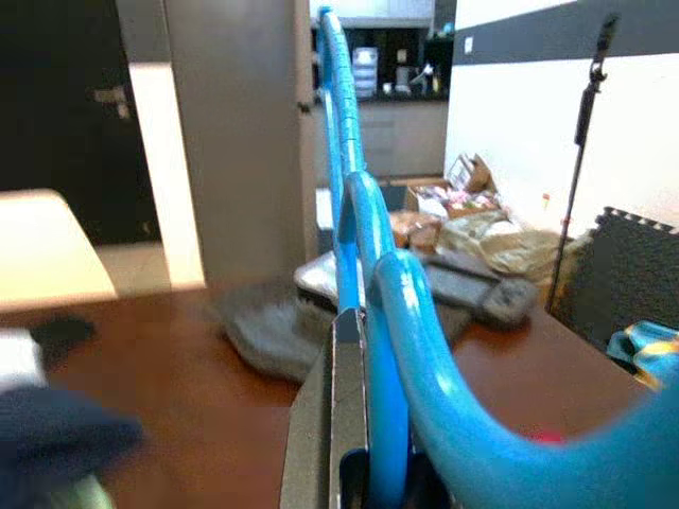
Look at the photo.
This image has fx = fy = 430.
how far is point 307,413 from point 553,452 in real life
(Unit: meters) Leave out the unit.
0.039
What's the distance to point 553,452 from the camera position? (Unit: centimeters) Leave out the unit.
5.3
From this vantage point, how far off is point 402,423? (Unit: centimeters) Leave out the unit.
6.4
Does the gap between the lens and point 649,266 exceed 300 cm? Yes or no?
no
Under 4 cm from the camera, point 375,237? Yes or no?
no
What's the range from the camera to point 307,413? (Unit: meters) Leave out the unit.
0.075
